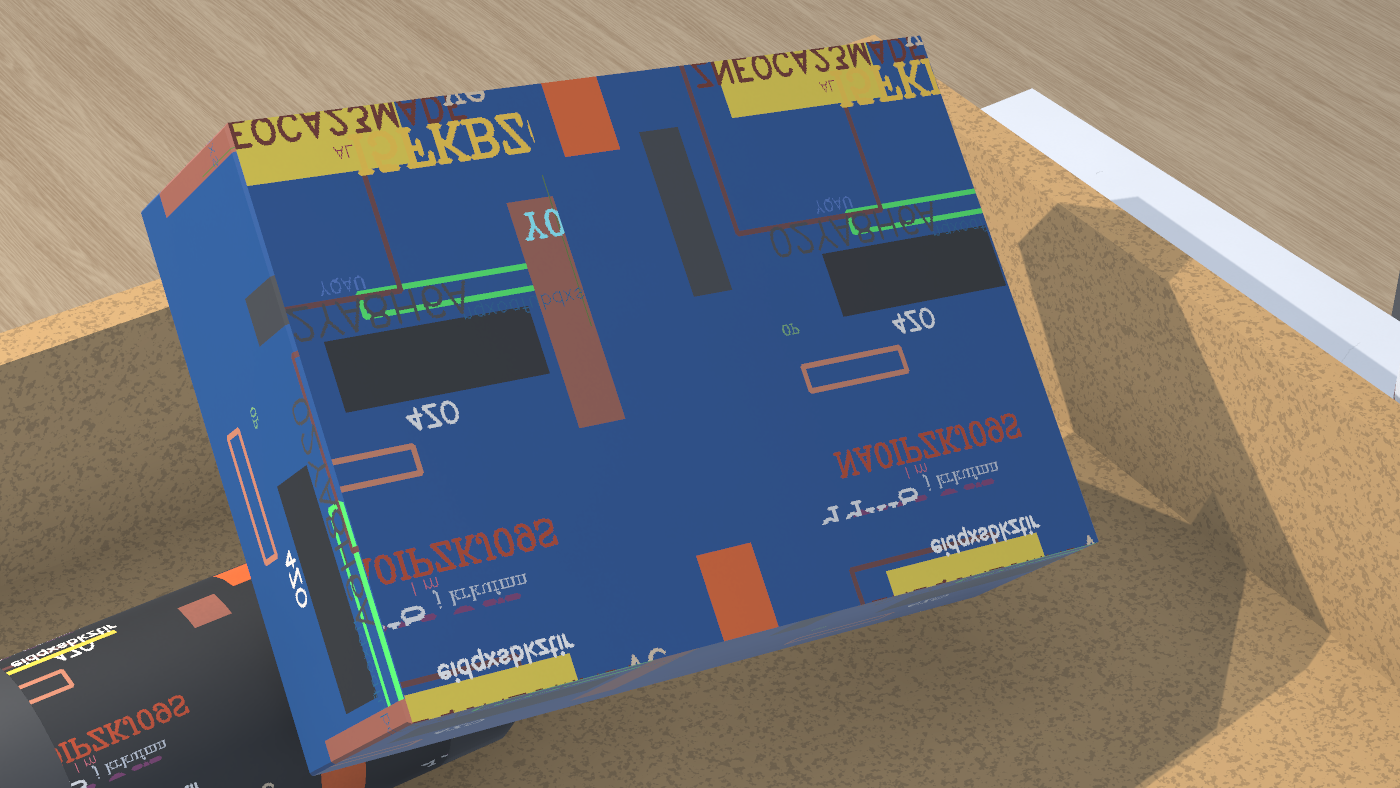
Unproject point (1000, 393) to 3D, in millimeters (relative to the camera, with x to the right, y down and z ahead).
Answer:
(77, 0, 765)

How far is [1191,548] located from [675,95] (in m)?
0.212

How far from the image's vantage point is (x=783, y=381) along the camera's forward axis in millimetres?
731

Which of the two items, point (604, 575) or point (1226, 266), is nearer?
point (604, 575)

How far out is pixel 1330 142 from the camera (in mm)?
2772

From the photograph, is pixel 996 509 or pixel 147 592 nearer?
pixel 996 509

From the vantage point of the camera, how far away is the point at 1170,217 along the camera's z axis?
3.226 ft

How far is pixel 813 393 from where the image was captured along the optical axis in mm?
734

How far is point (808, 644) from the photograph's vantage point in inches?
31.76

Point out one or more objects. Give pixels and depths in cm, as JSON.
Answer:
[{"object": "box", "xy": [604, 383], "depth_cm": 70.3}]

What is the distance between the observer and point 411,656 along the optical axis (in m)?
0.654

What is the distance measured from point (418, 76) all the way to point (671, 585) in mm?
2196

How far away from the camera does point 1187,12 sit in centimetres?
296.5

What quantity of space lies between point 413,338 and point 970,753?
0.644ft

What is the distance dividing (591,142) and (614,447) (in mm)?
78

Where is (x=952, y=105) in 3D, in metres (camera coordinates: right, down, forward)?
(0.076, -0.087, 0.895)

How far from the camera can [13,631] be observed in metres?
0.807
